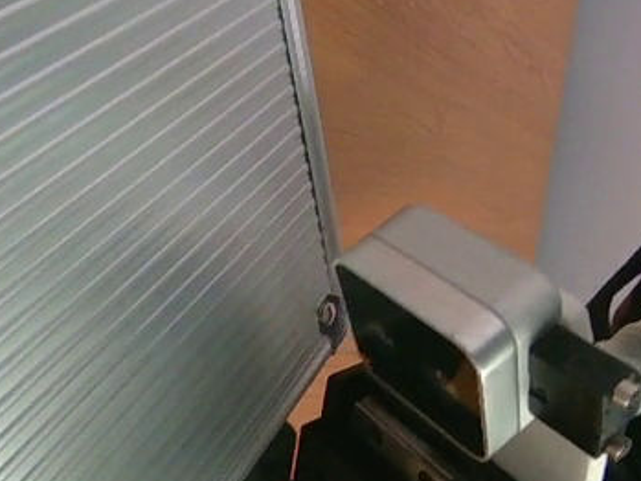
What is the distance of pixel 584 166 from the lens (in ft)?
2.449

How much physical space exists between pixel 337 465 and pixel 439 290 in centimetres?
8.6

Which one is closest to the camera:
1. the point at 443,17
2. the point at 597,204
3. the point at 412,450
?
the point at 412,450

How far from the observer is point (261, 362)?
165mm

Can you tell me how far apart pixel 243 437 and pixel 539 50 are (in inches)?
19.69

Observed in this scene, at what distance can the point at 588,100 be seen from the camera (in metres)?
0.746

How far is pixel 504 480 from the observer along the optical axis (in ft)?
0.553

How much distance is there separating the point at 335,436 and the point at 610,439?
0.287 feet

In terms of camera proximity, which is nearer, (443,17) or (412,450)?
(412,450)

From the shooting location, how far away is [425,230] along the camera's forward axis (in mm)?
148

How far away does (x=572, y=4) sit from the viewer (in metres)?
0.663

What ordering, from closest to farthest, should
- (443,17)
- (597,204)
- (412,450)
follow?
(412,450), (443,17), (597,204)

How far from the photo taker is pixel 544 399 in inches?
5.28

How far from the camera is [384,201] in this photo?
0.366 metres

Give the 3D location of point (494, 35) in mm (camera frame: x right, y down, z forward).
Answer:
(109, -128, 484)

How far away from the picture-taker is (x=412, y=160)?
39.0cm

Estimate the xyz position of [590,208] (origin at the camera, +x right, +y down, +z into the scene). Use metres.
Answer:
(0.262, -0.029, 0.743)

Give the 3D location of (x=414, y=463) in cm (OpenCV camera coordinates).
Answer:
(2.4, 5.7, 18.4)

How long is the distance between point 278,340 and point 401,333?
0.124 feet

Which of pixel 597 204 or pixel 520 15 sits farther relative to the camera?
pixel 597 204

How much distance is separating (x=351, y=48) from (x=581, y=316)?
205mm

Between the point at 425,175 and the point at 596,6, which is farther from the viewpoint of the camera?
the point at 596,6
